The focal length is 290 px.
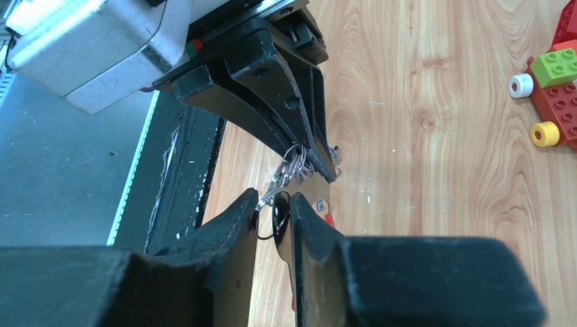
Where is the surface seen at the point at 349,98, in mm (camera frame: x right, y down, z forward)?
(88, -88, 404)

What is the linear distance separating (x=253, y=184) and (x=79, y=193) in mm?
282

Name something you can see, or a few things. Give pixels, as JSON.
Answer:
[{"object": "dark ring", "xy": [279, 214]}]

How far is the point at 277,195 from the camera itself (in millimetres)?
150

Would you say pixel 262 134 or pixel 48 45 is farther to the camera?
pixel 262 134

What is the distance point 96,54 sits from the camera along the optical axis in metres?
0.073

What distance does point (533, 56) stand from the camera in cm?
36.7

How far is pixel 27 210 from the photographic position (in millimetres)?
462

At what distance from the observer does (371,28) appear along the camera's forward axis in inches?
17.02

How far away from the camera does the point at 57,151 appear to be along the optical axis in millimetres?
487

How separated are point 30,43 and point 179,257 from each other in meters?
0.063

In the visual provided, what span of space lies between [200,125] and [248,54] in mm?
345

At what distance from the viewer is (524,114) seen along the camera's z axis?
346mm

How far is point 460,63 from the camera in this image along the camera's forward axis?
0.384m

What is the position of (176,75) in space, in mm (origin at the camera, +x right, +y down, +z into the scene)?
(-48, -38, 128)

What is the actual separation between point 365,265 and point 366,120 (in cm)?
37.4

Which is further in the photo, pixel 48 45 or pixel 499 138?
pixel 499 138
